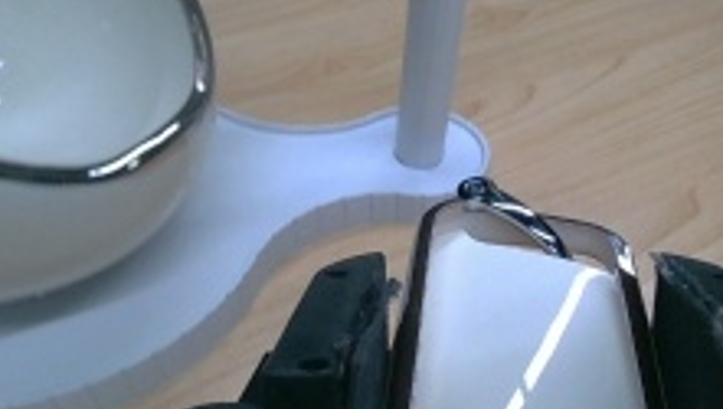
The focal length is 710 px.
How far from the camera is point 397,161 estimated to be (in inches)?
11.46

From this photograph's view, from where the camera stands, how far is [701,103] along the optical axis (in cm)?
35.1

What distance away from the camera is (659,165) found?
31.5cm

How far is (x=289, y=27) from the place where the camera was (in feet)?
1.261

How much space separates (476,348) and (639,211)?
0.752ft

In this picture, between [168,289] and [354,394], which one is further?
[168,289]

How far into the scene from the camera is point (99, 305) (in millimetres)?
236

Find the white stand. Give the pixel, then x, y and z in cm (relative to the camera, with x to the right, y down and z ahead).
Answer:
[299, 207], at (-2.2, 0.2, 27.0)

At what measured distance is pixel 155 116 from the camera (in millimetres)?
264

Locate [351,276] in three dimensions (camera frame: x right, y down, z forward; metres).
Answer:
(-0.001, 0.009, 0.092)

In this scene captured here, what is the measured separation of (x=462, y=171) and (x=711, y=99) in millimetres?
159

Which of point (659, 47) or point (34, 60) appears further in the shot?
point (659, 47)

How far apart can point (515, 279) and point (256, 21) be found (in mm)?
320

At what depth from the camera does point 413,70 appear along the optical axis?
26.3cm

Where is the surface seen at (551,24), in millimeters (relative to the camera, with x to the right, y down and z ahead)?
(108, -101, 401)

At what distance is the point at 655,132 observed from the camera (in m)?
0.332

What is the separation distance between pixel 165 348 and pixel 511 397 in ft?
0.534
